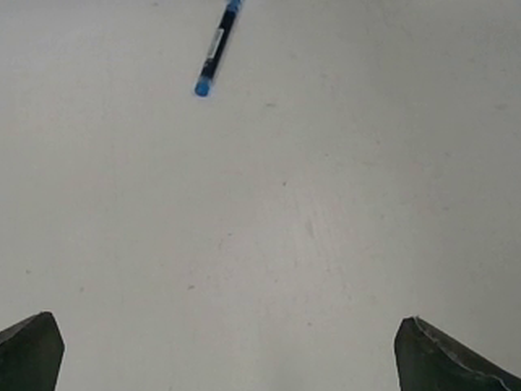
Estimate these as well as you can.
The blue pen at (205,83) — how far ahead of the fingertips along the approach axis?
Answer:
297 mm
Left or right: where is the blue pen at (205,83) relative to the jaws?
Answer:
left
